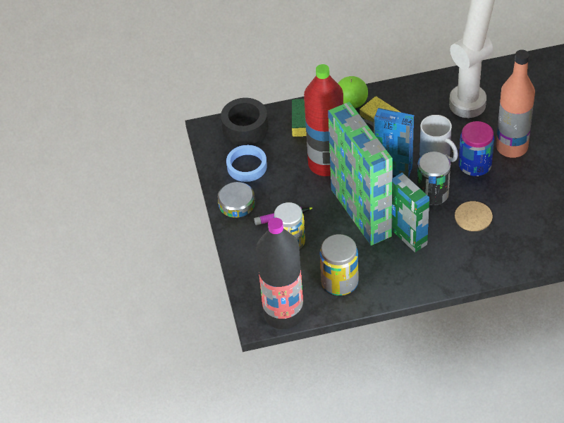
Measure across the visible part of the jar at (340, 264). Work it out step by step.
Physical span: about 8.0 cm
Endpoints: (320, 265), (357, 264)
Span in pixels = sqrt((357 - 320)^2 + (265 - 264)^2) = 37 px
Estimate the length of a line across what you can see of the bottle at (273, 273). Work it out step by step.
Physical span: about 8.5 cm
Endpoints: (259, 275), (300, 271)
Span in pixels = sqrt((300 - 259)^2 + (275 - 271)^2) = 41 px
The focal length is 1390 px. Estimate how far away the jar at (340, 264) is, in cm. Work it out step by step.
Depth = focal length * physical span / span in pixels = 1390 * 8.0 / 37 = 300.5 cm
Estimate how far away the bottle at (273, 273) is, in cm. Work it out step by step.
Depth = focal length * physical span / span in pixels = 1390 * 8.5 / 41 = 288.2 cm
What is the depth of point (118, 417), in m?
3.636
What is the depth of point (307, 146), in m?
3.253
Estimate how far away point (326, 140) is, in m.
3.173
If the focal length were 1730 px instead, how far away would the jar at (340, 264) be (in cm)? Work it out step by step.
Depth = focal length * physical span / span in pixels = 1730 * 8.0 / 37 = 374.1 cm
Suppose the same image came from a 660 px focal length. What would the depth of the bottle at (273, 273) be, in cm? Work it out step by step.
Depth = focal length * physical span / span in pixels = 660 * 8.5 / 41 = 136.8 cm
